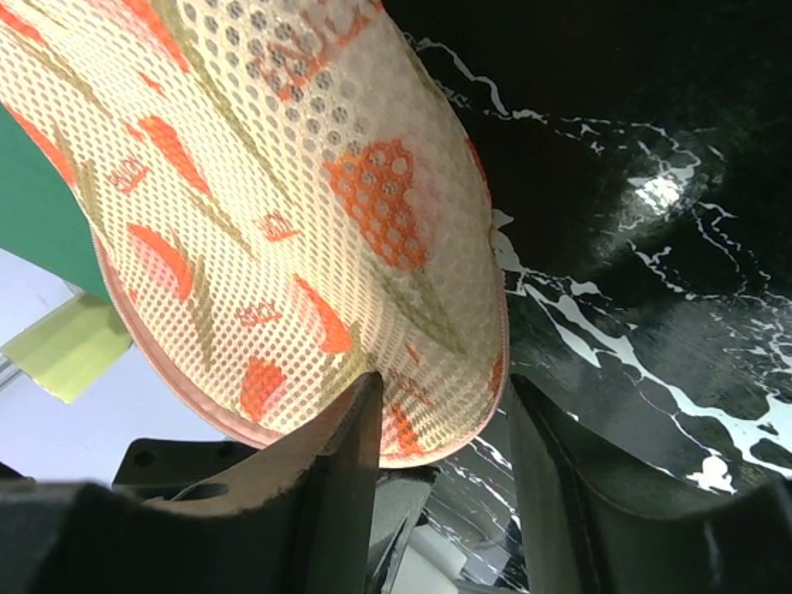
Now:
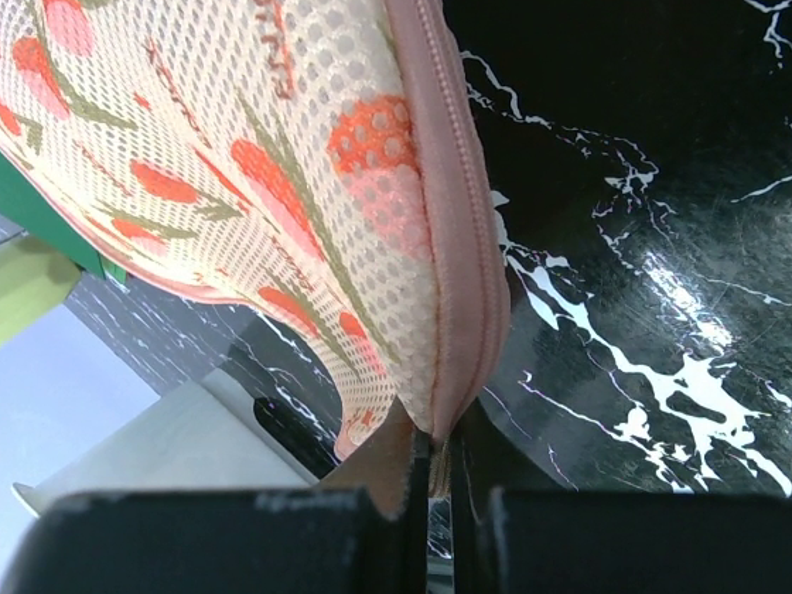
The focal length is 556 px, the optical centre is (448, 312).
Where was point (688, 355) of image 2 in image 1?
[773, 397]
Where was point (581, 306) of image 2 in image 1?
[624, 339]
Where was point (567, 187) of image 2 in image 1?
[581, 196]
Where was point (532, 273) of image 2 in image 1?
[557, 303]
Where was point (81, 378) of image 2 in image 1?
[161, 417]
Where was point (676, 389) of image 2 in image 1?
[762, 437]
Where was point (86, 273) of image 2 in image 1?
hidden
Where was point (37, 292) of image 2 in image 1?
[101, 343]
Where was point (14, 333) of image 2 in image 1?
[86, 385]
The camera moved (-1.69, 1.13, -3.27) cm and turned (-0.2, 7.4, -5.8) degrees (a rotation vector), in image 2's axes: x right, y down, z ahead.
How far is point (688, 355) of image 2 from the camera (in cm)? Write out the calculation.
In image 1: (773, 397)
Lens distortion: small
Corrected for the turn = (773, 397) rotated by (0.2, -7.4, 5.8) degrees = (674, 417)
Shift in y = 417 − 355 = 62 px
Pixels from centre = 417 − 312 = 105 px
Depth = (focal length × move down − pixels from centre × move ahead) ÷ shift = (556 × 1.13 − 105 × (-3.27)) ÷ 62 = (628.28 − (-343.35)) ÷ 62 = 971.63 ÷ 62 = 15.7 cm
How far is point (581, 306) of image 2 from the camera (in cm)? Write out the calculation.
In image 1: (624, 339)
Lens distortion: small
Corrected for the turn = (624, 339) rotated by (0.2, -7.4, 5.8) degrees = (544, 350)
Shift in y = 350 − 306 = 44 px
Pixels from centre = 350 − 312 = 38 px
Depth = (focal length × move down − pixels from centre × move ahead) ÷ shift = (556 × 1.13 − 38 × (-3.27)) ÷ 44 = (628.28 − (-124.26)) ÷ 44 = 752.54 ÷ 44 = 17.1 cm
